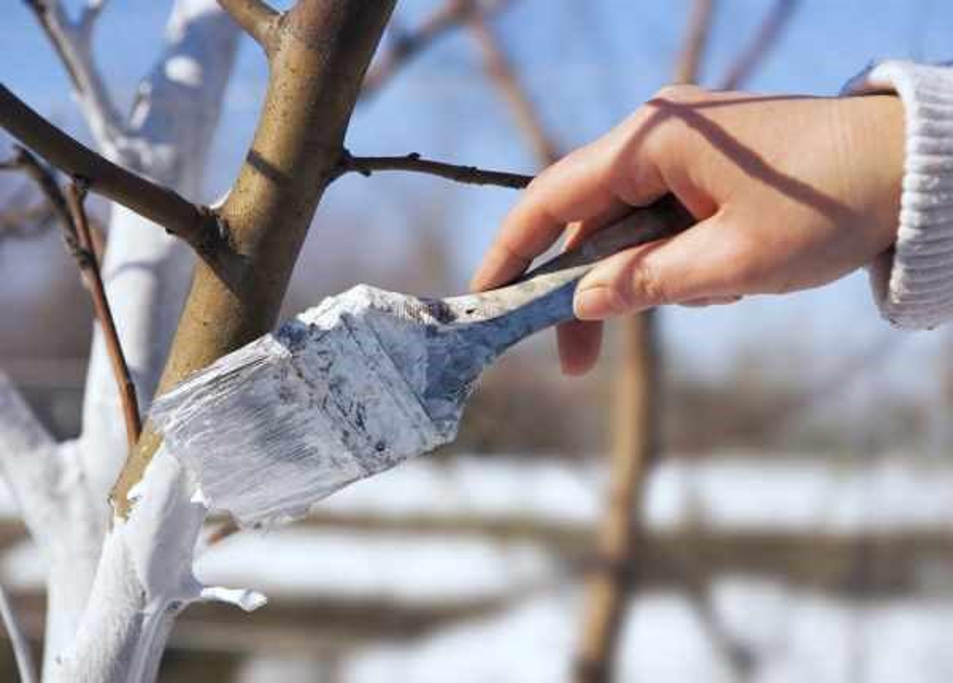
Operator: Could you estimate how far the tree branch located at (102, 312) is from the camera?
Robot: That's 73.3 centimetres.
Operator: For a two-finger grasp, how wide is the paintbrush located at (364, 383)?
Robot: Something like 6.2 centimetres.
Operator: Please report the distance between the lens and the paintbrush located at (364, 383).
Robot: Roughly 64.3 centimetres.
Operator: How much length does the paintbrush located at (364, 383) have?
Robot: It's about 20.0 centimetres long.
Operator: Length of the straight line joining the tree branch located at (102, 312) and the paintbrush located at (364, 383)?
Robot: About 14.6 centimetres, straight-line.
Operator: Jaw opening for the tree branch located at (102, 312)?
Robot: Maybe 0.7 centimetres.
